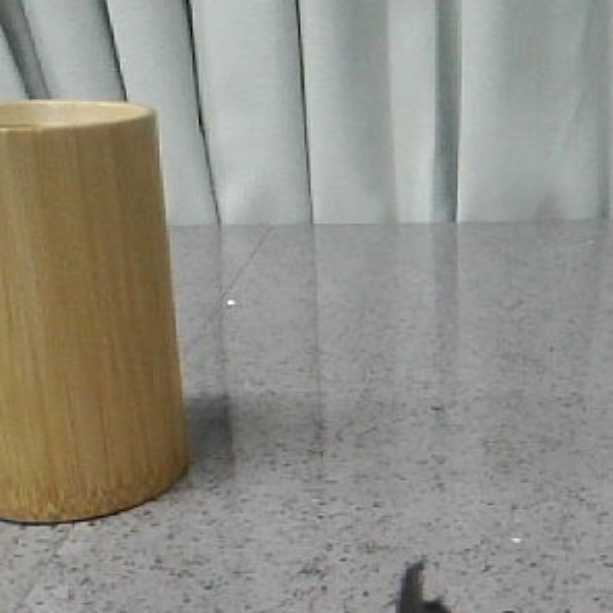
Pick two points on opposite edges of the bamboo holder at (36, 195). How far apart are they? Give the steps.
True size ≈ 15.1 cm
Edges: (23, 101), (67, 519)
Size in pixels = √((67 − 23)² + (519 − 101)²) = 420 px
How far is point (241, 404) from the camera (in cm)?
44.2
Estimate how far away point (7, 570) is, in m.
0.32
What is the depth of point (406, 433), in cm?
40.8
